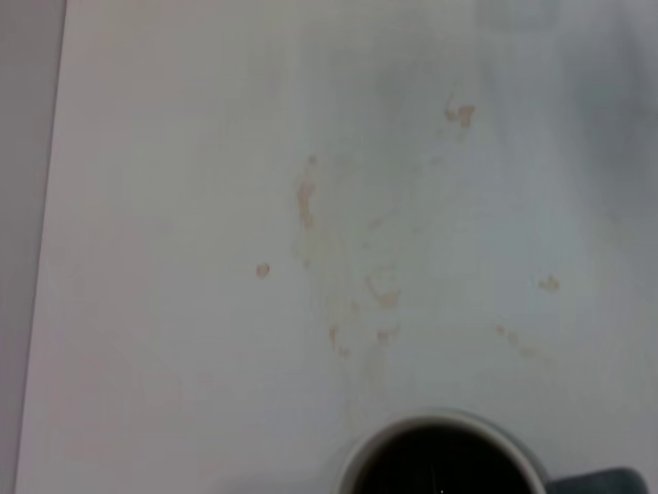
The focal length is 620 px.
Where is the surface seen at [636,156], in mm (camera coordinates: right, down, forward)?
(172, -51, 346)

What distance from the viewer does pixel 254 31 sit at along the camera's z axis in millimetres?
469

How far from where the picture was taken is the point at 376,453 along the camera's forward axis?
12.06 inches

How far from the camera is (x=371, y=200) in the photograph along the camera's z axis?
1.257 ft

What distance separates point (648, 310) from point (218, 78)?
1.047 feet

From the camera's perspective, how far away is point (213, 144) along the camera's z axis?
1.433 ft

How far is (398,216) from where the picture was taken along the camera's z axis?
0.374m

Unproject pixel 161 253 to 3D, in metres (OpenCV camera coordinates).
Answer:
(-0.105, 0.003, 0.412)

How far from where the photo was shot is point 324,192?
39.5 cm

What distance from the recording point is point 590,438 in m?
0.298

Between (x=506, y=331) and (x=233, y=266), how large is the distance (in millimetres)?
168

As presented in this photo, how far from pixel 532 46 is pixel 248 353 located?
257 mm

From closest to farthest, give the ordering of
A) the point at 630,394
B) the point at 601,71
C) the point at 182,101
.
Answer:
the point at 630,394
the point at 601,71
the point at 182,101

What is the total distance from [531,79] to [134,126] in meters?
0.278

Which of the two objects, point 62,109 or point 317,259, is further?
point 62,109

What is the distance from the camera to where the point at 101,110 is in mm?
482

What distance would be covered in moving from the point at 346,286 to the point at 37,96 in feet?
0.976

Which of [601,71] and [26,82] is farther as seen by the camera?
[26,82]

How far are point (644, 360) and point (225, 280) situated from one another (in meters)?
0.234

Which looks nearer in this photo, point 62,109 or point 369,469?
point 369,469

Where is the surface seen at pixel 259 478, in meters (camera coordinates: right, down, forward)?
(-0.033, 0.122, 0.336)

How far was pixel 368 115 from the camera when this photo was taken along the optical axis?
409 millimetres

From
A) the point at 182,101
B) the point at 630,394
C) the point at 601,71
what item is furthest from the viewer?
the point at 182,101
